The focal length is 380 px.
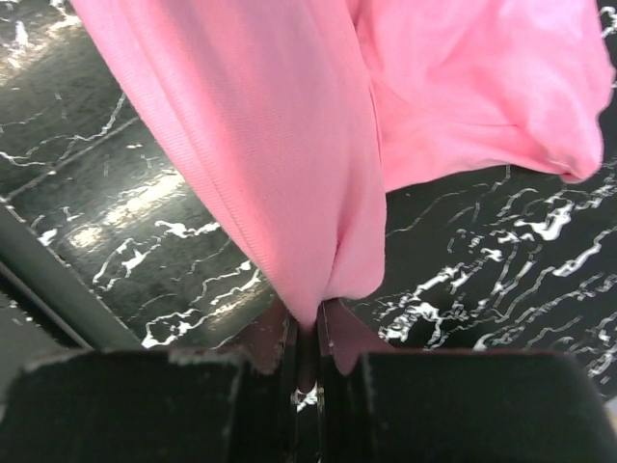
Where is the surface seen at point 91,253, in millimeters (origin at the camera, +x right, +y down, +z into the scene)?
(-156, 12, 264)

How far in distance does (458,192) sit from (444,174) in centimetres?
3.9

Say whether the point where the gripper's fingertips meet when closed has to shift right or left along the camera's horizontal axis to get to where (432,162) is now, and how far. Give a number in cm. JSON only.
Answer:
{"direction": "right", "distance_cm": 8.8}

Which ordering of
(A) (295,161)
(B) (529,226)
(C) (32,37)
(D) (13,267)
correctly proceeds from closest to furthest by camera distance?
(A) (295,161) < (C) (32,37) < (D) (13,267) < (B) (529,226)

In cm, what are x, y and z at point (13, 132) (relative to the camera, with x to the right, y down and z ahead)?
(-18.6, -6.4, 23.2)

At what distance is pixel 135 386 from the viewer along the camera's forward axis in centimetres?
3.2

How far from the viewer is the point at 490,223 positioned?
326 mm

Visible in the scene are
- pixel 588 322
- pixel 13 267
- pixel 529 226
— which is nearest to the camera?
pixel 13 267

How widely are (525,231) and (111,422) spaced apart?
1.216 feet

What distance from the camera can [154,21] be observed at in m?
0.07

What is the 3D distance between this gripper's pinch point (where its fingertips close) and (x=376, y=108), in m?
0.15

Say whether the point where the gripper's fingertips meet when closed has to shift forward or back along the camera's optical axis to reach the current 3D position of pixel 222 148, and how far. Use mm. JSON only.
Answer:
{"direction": "back", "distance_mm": 62}

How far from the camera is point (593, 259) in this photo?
1.192 ft

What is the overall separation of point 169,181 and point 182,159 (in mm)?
184

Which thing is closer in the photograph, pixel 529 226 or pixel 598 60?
pixel 598 60

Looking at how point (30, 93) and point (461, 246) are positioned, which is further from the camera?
point (461, 246)

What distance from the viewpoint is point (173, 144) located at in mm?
88

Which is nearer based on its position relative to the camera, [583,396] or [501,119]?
[583,396]

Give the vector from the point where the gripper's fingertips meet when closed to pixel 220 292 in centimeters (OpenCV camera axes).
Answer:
(-7.0, 2.5, 14.4)

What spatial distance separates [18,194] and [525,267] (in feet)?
1.34

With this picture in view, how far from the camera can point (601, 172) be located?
33.4cm

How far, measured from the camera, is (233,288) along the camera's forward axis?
0.968 feet

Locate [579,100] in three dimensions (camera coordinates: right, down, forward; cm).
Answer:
(19.5, -9.8, 27.2)

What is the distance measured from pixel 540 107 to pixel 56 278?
1.212 feet

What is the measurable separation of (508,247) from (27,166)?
37.7 centimetres

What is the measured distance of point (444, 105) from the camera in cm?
26.6

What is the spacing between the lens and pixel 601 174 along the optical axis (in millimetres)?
335
